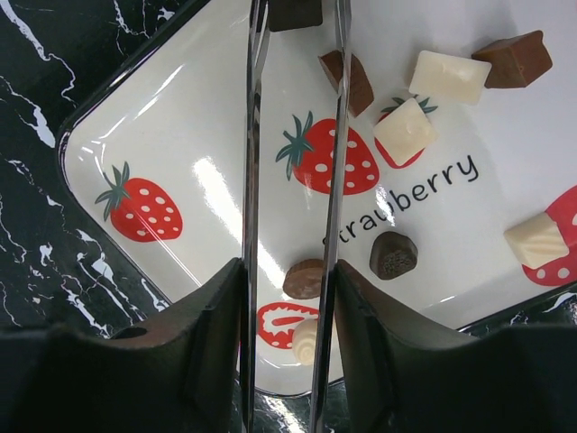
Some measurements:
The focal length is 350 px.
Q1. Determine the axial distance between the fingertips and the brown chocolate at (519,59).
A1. 7.5cm

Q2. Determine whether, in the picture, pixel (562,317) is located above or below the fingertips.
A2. Below

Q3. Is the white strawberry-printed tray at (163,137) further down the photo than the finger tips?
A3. No

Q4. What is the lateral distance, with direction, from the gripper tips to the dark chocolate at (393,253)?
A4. Right: 6.7cm

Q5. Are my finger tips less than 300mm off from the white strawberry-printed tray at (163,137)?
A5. Yes

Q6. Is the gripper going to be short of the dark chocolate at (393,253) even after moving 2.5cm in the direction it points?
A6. Yes

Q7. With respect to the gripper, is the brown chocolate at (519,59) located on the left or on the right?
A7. Right

